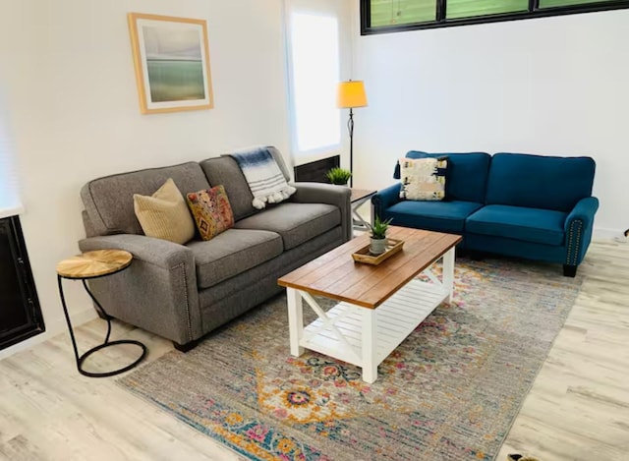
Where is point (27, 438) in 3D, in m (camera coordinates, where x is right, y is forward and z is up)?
(-1.28, 2.16, -0.93)

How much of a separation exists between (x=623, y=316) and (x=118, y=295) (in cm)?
310

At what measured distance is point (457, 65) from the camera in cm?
478

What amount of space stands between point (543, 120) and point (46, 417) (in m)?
4.42

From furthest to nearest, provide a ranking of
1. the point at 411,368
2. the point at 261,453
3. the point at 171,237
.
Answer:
the point at 171,237 → the point at 411,368 → the point at 261,453

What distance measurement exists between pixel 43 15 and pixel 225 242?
1.67m

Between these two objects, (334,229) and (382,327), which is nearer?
(382,327)

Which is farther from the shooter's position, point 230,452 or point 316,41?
point 316,41

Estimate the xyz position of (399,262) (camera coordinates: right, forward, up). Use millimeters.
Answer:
(483, 2762, -184)

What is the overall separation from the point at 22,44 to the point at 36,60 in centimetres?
11

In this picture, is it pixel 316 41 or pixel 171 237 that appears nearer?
pixel 171 237

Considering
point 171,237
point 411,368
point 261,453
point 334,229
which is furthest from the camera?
point 334,229

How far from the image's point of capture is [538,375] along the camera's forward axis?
246 centimetres

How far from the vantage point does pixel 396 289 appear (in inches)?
96.0

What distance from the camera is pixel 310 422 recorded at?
7.22ft

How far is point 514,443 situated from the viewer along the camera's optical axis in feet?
6.63

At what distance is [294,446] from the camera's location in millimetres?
2053

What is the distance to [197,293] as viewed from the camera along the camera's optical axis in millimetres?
2752

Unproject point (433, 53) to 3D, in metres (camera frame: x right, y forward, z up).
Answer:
(1.20, 4.89, 1.78)

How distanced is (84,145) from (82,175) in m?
0.19

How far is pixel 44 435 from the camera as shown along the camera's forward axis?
7.14ft

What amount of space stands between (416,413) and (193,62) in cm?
291

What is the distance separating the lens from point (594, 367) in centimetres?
252
